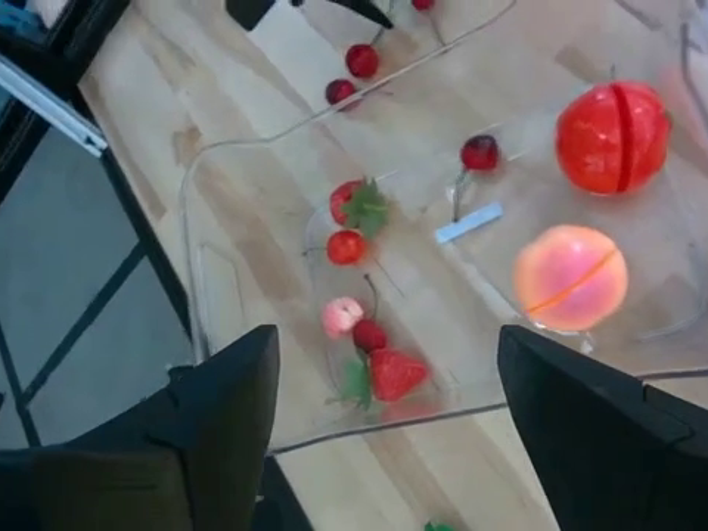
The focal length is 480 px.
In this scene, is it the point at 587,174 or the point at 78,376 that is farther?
the point at 78,376

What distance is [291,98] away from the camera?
0.386 meters

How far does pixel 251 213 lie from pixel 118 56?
0.934 ft

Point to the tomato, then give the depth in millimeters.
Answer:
(612, 136), 220 millimeters

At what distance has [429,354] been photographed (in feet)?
0.993

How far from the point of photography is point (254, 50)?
41.4 centimetres

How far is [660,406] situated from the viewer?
6.8 cm

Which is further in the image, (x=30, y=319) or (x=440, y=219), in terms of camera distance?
(x=30, y=319)

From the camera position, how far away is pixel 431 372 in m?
0.301

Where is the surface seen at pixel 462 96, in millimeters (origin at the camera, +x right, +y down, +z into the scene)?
(71, -110, 313)

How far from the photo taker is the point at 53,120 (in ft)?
1.616

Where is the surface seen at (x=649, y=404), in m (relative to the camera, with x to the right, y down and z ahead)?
(0.042, 0.020, 0.068)

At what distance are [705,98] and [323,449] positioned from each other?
1.008 ft

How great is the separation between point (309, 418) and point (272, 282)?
0.105m

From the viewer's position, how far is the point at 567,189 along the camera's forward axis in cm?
27.4

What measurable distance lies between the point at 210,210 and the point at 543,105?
0.275m

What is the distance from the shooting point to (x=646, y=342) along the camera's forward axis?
24.6 centimetres

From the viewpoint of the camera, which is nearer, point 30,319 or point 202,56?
point 202,56
